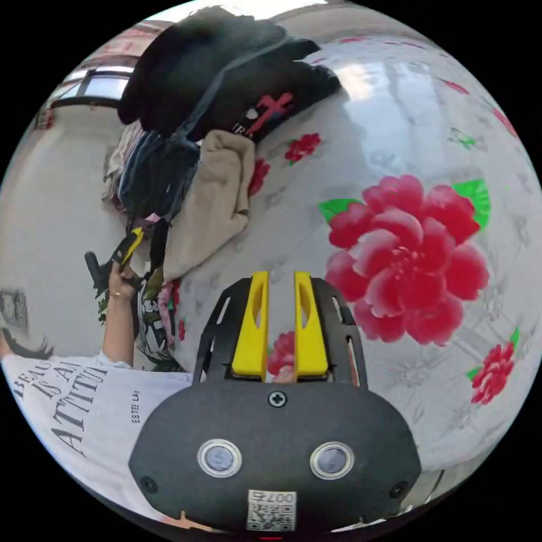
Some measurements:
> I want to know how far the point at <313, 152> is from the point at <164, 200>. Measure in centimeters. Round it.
Roughly 60 cm in a straight line.
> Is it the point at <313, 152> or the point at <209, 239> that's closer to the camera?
Going with the point at <313, 152>.
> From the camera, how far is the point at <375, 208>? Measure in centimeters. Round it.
16 cm.
